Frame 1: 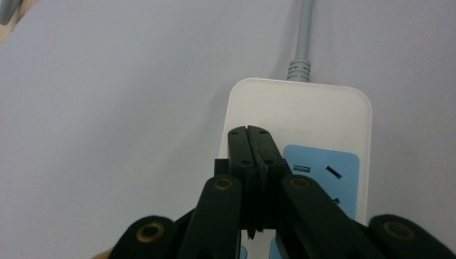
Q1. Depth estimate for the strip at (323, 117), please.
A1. About 4.4 inches

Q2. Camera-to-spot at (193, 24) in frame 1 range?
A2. About 6.8 inches

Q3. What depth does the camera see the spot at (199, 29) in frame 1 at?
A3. About 6.7 inches

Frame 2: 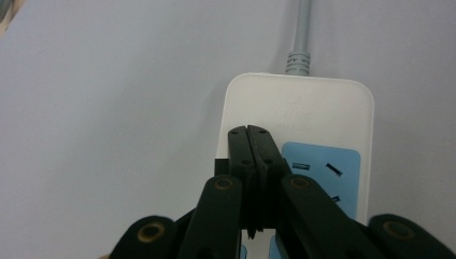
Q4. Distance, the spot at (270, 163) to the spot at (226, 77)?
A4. About 3.5 inches

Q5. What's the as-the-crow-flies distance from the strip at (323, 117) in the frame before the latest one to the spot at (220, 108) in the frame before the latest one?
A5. About 2.6 inches

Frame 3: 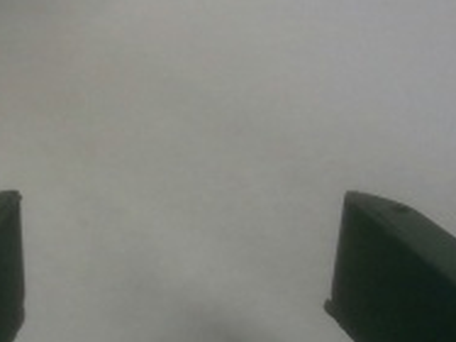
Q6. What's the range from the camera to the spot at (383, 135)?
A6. About 7.1 inches

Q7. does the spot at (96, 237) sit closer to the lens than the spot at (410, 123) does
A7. Yes

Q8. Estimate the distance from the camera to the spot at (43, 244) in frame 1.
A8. About 6.1 inches

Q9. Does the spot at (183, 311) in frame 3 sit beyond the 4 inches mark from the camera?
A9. Yes

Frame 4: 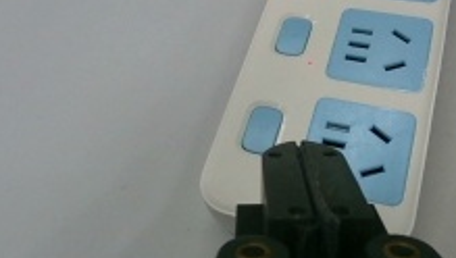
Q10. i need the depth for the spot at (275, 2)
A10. About 7.3 inches

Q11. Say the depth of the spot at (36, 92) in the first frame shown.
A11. About 7.2 inches

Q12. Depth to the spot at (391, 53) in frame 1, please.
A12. About 5.8 inches

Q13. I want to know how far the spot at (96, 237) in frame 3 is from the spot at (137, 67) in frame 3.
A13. About 2.7 inches

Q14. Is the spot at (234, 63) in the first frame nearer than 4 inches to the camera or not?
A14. No

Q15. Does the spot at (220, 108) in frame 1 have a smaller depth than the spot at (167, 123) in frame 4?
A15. Yes

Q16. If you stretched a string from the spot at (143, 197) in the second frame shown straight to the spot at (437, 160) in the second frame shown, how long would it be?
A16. About 6.8 inches

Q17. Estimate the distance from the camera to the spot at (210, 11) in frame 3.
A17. About 8.3 inches

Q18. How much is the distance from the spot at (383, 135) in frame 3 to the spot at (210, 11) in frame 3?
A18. About 3.2 inches

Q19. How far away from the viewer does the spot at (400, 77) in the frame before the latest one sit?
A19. About 7.7 inches

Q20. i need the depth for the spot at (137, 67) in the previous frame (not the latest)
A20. About 7.6 inches

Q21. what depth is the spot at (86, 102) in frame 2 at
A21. About 6.7 inches

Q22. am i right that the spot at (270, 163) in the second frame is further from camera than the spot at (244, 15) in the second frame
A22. No

